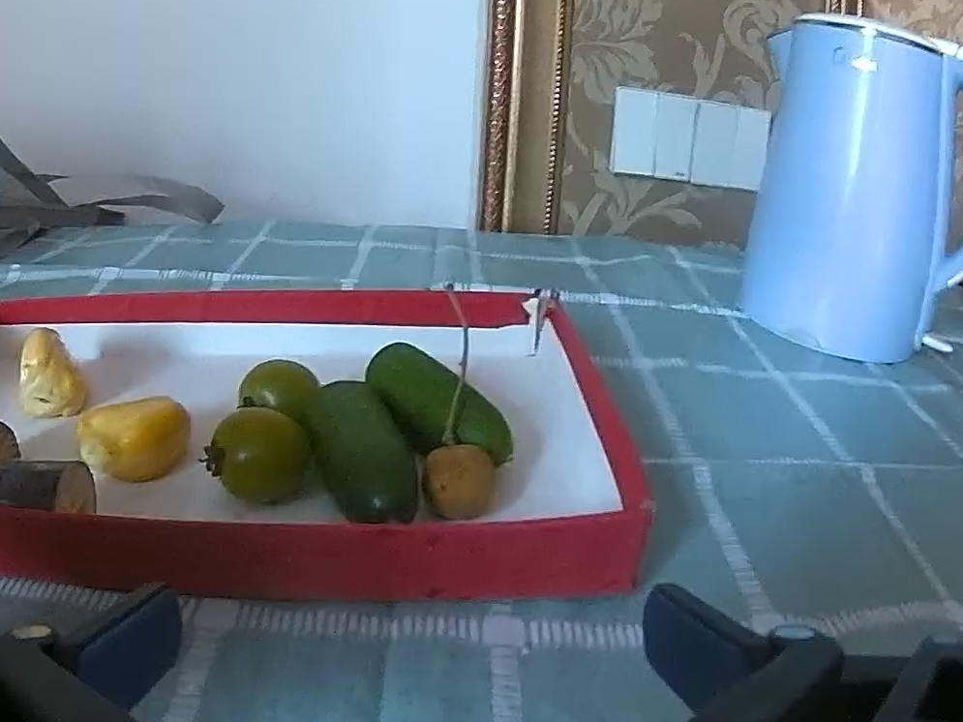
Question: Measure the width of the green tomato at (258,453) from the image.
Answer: 3.6 cm

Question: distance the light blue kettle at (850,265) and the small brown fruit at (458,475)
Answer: 34.6 cm

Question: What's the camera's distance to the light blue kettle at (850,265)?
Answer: 41.4 cm

